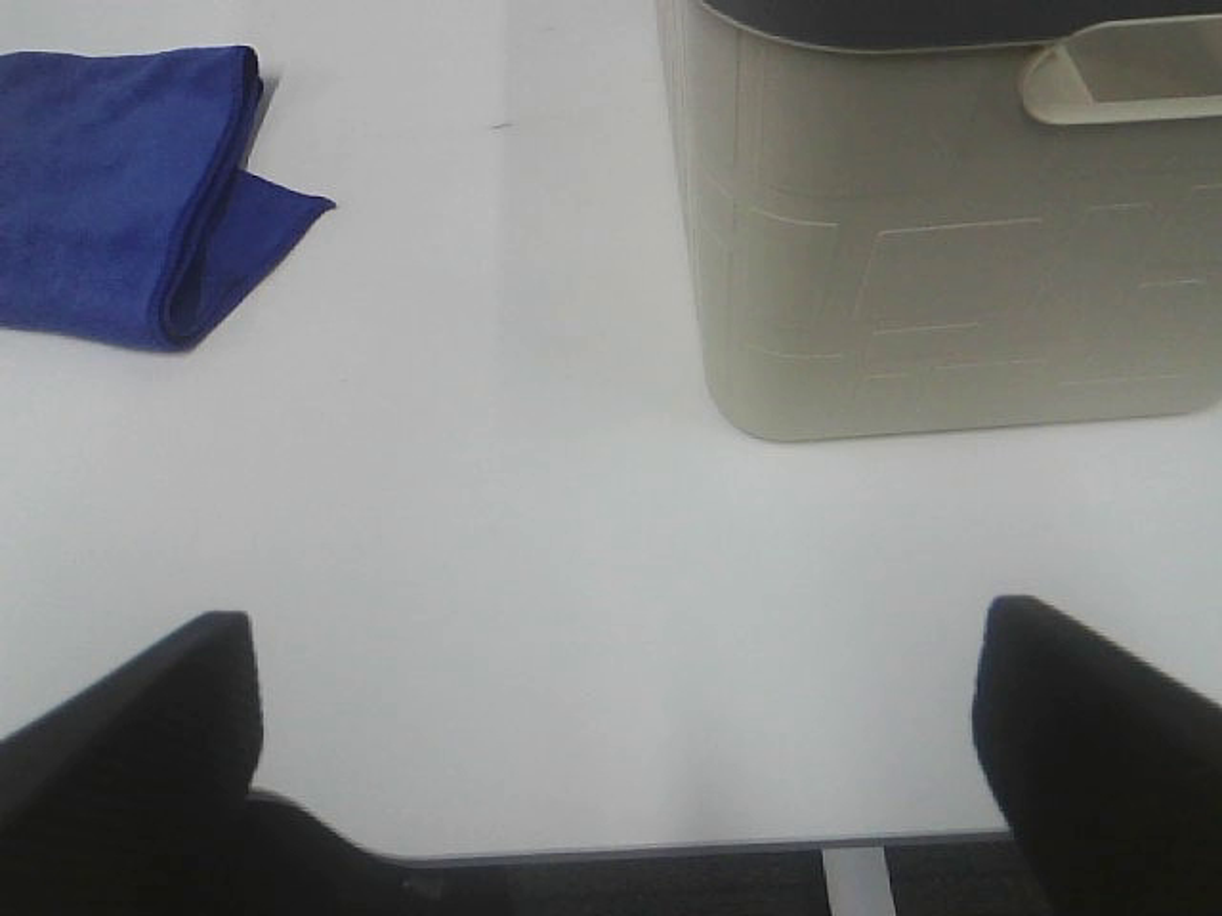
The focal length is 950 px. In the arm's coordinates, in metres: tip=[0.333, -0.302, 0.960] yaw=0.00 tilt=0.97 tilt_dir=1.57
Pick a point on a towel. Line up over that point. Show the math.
Towel: at (138, 233)
Spot straight below the gripper: below the picture
Gap right in the picture ≈ -0.208 m
Gap up in the picture ≈ 0.280 m
Picture right, in the arm's axes = (cos(yaw), sin(yaw)) = (cos(0.00), sin(0.00)) = (1.000, 0.000)
Picture up, in the arm's axes = (-sin(yaw), cos(yaw)) = (0.000, 1.000)
Move = gap right · picture right + gap up · picture up = -0.208 · (1.000, 0.000) + 0.280 · (0.000, 1.000) = (-0.208, 0.280) m
New position = tip + move = (0.333, -0.302) + (-0.208, 0.280) = (0.125, -0.022) m
Distance to move = √((-0.208)² + 0.280²) = 0.349 m
Lined up before moving (within 0.02 m)? 0.349 ≥ 0.02, so no
